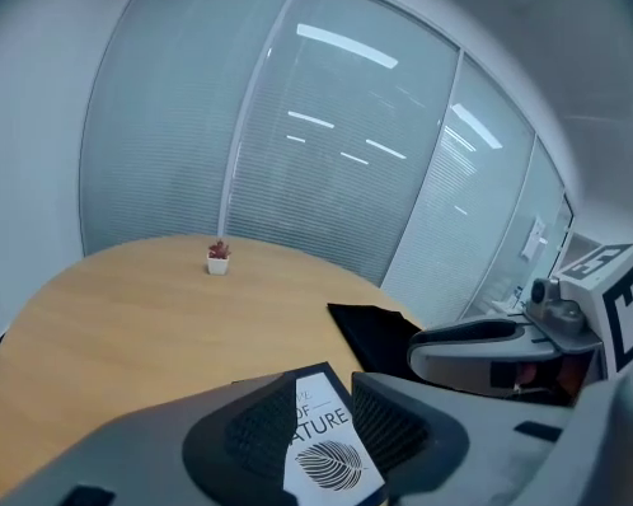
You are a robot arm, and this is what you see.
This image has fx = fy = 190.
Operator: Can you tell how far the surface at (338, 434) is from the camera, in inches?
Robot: 6.8 in
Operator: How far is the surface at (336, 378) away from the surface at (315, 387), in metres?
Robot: 0.041 m
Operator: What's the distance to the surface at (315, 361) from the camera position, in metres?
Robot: 0.293 m
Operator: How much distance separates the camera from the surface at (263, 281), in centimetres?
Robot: 51.4 cm
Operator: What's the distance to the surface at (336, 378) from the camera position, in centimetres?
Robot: 26.3 cm
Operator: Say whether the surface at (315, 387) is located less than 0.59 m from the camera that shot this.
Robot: yes
